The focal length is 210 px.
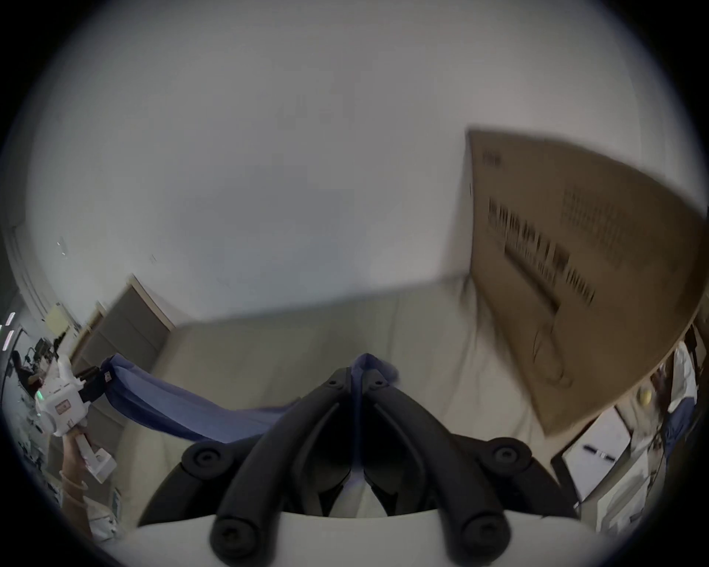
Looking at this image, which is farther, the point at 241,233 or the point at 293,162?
the point at 241,233

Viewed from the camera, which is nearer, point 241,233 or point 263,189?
point 263,189

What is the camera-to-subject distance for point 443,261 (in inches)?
26.61

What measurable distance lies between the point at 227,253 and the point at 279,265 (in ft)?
0.65

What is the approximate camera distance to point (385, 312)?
0.62m

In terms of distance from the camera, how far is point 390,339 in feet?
1.76

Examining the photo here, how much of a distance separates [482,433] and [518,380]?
153 millimetres

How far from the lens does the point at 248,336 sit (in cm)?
66.0

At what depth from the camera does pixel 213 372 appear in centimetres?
55.9

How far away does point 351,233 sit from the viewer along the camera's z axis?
24.12 inches

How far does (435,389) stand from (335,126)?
2.169ft

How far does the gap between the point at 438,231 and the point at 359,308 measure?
34.6cm

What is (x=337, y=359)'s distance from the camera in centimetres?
52.4

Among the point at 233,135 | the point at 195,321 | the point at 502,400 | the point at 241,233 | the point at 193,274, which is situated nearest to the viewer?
the point at 502,400

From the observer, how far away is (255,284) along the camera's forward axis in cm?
73.2

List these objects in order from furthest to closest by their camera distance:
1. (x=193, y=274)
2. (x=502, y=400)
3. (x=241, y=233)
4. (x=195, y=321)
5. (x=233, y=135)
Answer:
(x=195, y=321) → (x=193, y=274) → (x=241, y=233) → (x=233, y=135) → (x=502, y=400)

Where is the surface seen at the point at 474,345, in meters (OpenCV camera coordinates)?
(0.300, 0.153, 0.456)

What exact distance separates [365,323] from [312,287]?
24.9 cm

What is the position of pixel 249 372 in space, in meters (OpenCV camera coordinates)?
(-0.311, 0.263, 0.539)

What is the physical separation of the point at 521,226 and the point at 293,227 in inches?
23.39

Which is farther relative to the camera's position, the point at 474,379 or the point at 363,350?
the point at 363,350

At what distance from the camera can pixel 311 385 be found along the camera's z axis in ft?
1.56

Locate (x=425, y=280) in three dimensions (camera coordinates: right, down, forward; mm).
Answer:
(242, -12, 687)
